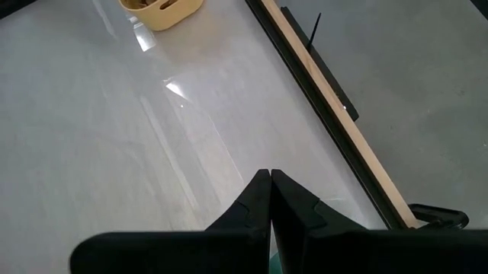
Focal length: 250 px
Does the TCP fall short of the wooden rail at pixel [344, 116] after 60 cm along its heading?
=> no
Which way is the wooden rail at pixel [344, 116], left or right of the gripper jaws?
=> right
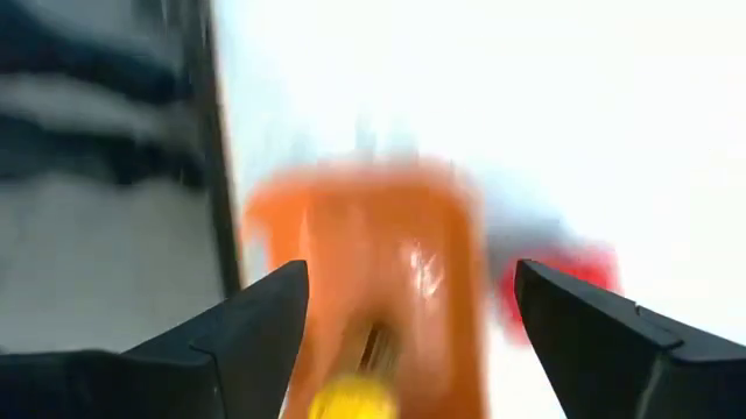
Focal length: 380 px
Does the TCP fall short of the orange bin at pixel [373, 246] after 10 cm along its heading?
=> yes
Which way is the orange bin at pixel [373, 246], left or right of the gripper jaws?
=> left
